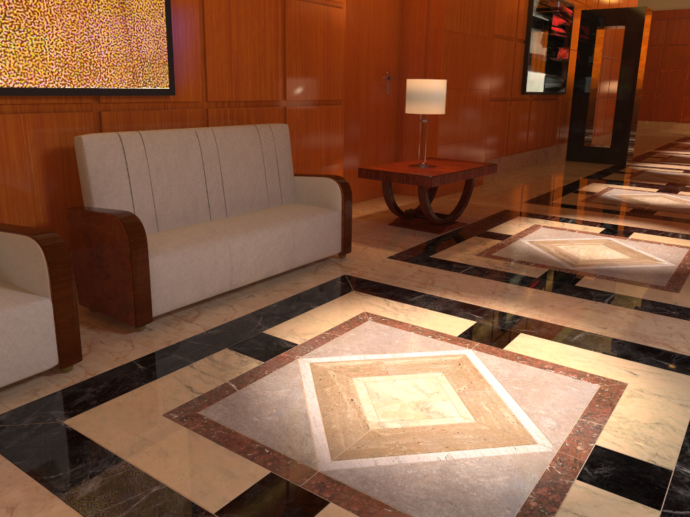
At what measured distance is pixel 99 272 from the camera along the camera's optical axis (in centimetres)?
300

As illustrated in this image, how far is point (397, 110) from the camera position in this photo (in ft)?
22.0

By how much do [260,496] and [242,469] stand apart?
0.15 m

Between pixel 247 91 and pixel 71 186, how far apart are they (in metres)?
1.48

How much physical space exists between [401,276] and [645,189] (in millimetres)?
5073

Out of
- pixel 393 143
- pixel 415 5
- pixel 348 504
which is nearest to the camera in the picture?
pixel 348 504

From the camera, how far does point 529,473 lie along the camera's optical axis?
75.6 inches

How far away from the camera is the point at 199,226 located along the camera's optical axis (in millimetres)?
3443

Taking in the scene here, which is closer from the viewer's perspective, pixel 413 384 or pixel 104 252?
pixel 413 384

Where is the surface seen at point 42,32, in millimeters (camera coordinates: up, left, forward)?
(1028, 1536, 3035)

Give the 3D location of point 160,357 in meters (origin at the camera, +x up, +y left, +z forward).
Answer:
(-0.55, 0.83, 2.70)

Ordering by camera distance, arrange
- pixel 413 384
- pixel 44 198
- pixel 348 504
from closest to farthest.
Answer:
pixel 348 504
pixel 413 384
pixel 44 198

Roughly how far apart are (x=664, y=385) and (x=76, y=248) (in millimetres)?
2850

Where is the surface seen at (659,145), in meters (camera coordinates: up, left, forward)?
(2.04, -7.22, 13.72)

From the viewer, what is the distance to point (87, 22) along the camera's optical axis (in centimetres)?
322

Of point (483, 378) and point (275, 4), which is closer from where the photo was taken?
point (483, 378)

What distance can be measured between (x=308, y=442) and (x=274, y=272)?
1704 mm

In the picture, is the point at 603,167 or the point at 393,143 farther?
the point at 603,167

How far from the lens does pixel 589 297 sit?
357 centimetres

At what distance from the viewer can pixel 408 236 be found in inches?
195

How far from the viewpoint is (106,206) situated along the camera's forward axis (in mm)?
3155

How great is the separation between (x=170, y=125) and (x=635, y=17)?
27.8ft

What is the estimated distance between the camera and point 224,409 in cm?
227
